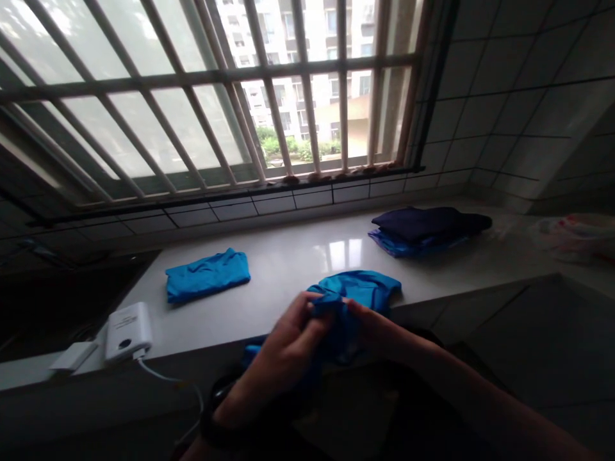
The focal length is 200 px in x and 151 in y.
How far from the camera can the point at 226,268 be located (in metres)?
0.56

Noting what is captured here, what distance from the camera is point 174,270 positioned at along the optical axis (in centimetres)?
54.8

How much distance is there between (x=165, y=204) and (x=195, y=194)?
0.11 m

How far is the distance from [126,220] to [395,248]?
0.89 m

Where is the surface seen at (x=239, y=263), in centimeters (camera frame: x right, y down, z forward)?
(-19.5, 12.7, 58.2)

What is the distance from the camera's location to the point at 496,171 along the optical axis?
0.73 m

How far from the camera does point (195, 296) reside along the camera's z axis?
0.48 meters

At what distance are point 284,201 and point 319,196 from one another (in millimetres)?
135

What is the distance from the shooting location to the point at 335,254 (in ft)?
3.48

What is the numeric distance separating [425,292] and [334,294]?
37.1cm

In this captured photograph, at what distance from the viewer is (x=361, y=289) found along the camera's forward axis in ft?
1.41

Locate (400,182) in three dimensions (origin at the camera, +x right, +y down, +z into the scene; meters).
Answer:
(0.366, -0.250, 0.795)

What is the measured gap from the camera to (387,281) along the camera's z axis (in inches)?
17.76

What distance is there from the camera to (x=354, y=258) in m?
1.20

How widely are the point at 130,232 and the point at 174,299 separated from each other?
44.8 cm

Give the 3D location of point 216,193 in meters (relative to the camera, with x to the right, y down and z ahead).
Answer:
(-0.311, -0.170, 0.706)

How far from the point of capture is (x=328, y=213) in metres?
0.84

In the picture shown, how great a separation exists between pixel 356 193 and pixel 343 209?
0.331 ft
